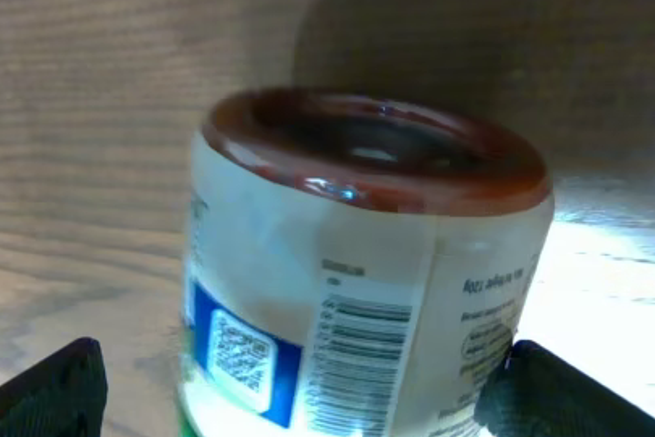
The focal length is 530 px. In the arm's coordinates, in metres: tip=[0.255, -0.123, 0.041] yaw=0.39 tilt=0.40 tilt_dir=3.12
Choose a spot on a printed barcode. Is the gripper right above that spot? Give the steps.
Printed barcode: at (364, 327)
Where the gripper would land: (294, 369)
Offset right in the picture ≈ 0.015 m
Offset up in the picture ≈ 0.020 m
Picture right, in the arm's axes = (cos(yaw), sin(yaw)) = (cos(0.39), sin(0.39)) = (0.925, 0.380)
Picture up, in the arm's axes = (-sin(yaw), cos(yaw)) = (-0.380, 0.925)
Move = offset right * picture right + offset up * picture up = 0.015 * (0.925, 0.380) + 0.020 * (-0.380, 0.925) = (0.006, 0.024) m
Target = tip + move = (0.255, -0.123) + (0.006, 0.024) = (0.261, -0.099) m
Distance to move = sqrt(0.006^2 + 0.024^2) = 0.025 m
Lined up (within 0.02 m)? 0.025 >= 0.02, so no
